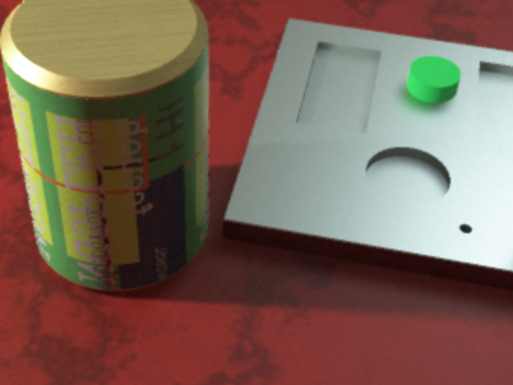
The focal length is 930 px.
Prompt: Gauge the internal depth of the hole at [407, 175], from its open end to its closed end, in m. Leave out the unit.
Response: 0.006

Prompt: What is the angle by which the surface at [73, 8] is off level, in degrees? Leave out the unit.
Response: 0

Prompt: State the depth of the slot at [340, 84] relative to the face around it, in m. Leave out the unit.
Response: 0.004

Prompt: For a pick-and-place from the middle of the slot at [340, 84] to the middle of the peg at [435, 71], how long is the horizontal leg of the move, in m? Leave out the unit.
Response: 0.046

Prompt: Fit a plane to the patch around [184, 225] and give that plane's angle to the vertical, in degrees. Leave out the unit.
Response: 0

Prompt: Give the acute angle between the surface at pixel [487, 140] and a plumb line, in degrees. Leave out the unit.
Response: 90

